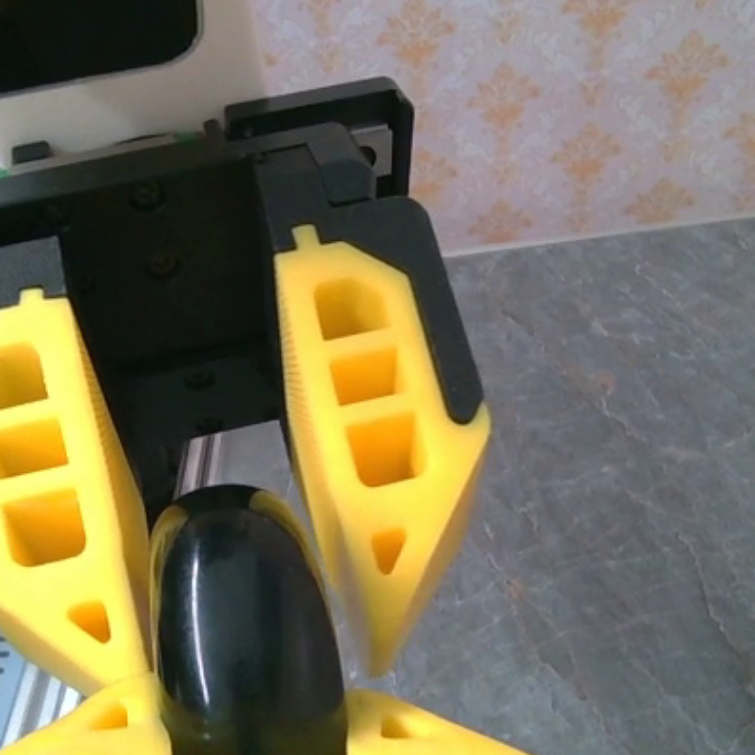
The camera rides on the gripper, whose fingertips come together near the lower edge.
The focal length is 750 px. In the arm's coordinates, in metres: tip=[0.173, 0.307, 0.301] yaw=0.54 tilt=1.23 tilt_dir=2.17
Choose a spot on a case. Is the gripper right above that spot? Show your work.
Case: pixel (244, 611)
Spot straight below the gripper: (274, 729)
Offset right in the picture: about 0.002 m
Offset up in the picture: about 0.001 m
Picture right, in the arm's axes = (cos(yaw), sin(yaw)) = (cos(0.54), sin(0.54)) = (0.858, 0.514)
Picture up, in the arm's axes = (-sin(yaw), cos(yaw)) = (-0.514, 0.858)
Move = offset right * picture right + offset up * picture up = 0.002 * (0.858, 0.514) + 0.001 * (-0.514, 0.858) = (0.001, 0.002) m
New position = tip + move = (0.173, 0.307) + (0.001, 0.002) = (0.174, 0.309) m
Length of the move = sqrt(0.001^2 + 0.002^2) = 0.002 m
Lined up (within 0.02 m)? 0.002 < 0.02, so yes
